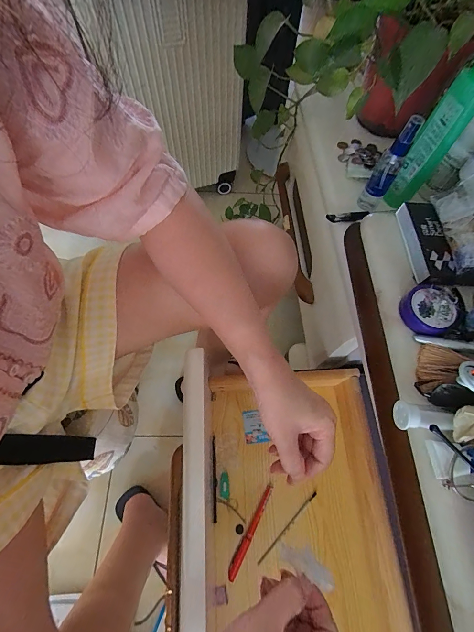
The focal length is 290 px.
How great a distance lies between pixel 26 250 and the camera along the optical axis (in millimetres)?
213

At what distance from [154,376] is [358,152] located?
668 mm

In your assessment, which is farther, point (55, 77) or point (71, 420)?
point (71, 420)

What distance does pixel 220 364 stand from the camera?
20.69 inches

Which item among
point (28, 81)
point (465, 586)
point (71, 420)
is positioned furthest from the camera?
point (71, 420)

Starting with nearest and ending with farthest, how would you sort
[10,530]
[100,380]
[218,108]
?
[10,530], [100,380], [218,108]

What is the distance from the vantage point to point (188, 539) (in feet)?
1.085

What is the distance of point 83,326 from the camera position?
1.195 feet

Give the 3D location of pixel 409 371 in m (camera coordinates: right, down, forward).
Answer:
(0.169, 0.055, 0.283)

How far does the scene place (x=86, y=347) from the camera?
37.0 cm

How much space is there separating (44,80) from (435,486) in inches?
16.30

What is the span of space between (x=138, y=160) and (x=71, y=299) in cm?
20.4

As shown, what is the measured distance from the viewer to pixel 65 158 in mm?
203

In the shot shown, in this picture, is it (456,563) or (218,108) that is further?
(218,108)

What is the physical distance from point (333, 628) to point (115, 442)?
1.419 feet

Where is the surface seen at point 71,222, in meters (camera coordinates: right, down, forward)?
(-0.148, -0.084, 0.257)

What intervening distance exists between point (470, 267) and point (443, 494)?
22.0 centimetres

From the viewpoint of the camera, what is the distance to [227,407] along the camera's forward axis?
20.36 inches

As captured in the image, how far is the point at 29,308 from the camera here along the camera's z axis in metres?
0.236

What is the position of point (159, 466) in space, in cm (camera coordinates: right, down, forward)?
(-17.4, 33.6, 64.5)

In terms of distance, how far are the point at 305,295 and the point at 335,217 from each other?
15.5 centimetres

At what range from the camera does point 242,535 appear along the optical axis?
0.435 meters

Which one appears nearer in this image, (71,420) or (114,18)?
(71,420)
